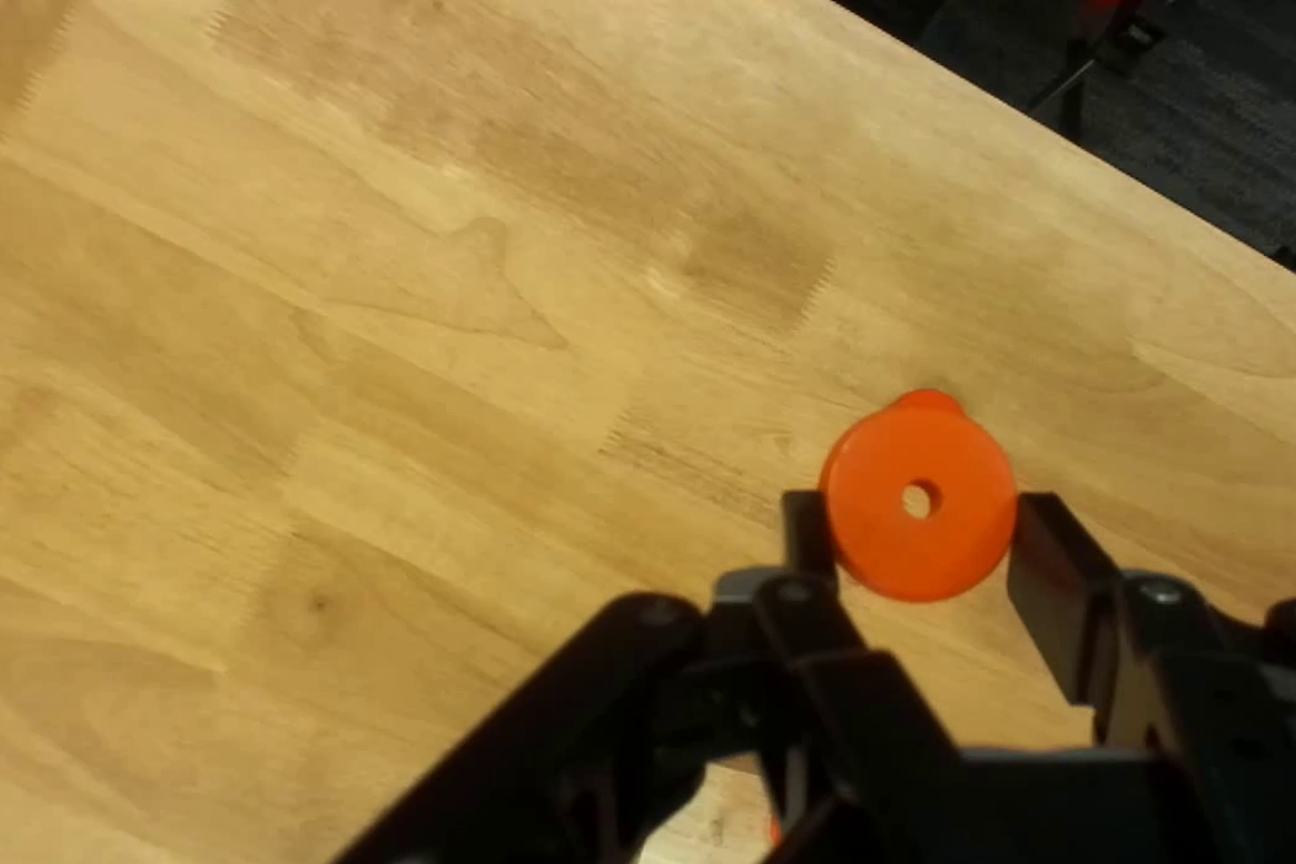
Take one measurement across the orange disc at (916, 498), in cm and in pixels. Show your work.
True size: about 3.5 cm
Edge pixels: (870, 416), (968, 588)
Size in the image = sqrt((968 - 870)^2 + (588 - 416)^2) = 198 px
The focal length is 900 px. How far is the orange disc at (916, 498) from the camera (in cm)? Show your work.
Distance = focal length * true size / size in the image = 900 * 3.5 / 198 = 15.9 cm
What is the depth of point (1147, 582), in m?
0.13
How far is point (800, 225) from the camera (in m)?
0.40
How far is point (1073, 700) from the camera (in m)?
0.14
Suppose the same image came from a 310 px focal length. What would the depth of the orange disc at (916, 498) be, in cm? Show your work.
Distance = focal length * true size / size in the image = 310 * 3.5 / 198 = 5.5 cm
